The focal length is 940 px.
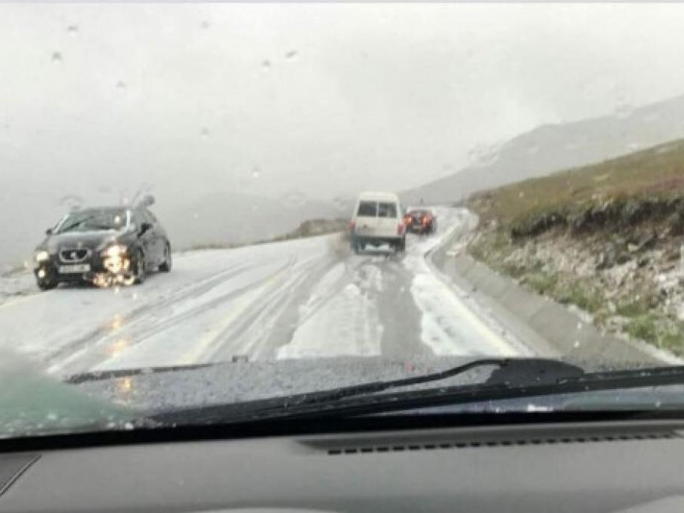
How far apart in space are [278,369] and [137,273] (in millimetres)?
12120

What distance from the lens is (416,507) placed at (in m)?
2.74

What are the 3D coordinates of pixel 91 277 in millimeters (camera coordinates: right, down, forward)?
(-4017, 330, 15372)

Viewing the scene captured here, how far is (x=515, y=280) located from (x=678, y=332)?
589 centimetres

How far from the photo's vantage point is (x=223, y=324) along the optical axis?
1127 centimetres

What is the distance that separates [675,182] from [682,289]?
17.9ft

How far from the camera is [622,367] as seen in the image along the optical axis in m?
4.18

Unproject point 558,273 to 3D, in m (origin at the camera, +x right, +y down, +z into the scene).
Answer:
(3.90, 0.31, 16.82)

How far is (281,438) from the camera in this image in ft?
10.4

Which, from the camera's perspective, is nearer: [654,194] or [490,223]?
[654,194]

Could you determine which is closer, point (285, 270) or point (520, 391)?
point (520, 391)

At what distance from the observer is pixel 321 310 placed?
42.2 feet

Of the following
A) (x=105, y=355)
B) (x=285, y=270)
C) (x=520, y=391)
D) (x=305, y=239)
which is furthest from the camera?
(x=305, y=239)

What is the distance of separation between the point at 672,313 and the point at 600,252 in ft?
18.5

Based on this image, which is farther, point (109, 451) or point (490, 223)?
point (490, 223)

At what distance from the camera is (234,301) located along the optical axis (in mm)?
13785

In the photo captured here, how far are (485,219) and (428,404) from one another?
2341 cm

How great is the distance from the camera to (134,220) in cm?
1553

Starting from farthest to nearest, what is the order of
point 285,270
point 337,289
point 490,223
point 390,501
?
1. point 490,223
2. point 285,270
3. point 337,289
4. point 390,501

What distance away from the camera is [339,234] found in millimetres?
27832

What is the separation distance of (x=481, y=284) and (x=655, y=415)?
14006 millimetres

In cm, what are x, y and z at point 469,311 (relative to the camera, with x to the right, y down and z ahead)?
(180, 78, 1328)

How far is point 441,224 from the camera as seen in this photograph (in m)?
32.3
